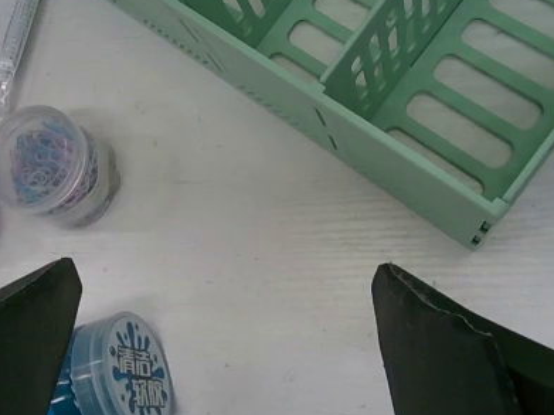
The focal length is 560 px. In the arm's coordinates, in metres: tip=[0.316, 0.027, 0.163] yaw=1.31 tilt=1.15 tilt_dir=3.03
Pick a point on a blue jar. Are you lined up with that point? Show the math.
Blue jar: at (99, 398)
Spot straight below the gripper: (322, 311)
Gap right in the picture ≈ -0.090 m
Gap up in the picture ≈ -0.042 m
Picture right, in the arm's axes = (cos(yaw), sin(yaw)) = (cos(1.31), sin(1.31)) = (0.258, 0.966)
Picture up, in the arm's axes = (-sin(yaw), cos(yaw)) = (-0.966, 0.258)
Move = gap right * picture right + gap up * picture up = -0.090 * (0.258, 0.966) + (-0.042) * (-0.966, 0.258) = (0.017, -0.098) m
Target = tip + move = (0.316, 0.027) + (0.017, -0.098) = (0.333, -0.071) m
Length of the move = sqrt(0.017^2 + (-0.098)^2) = 0.099 m
Lined up (within 0.02 m)? 0.099 >= 0.02, so no
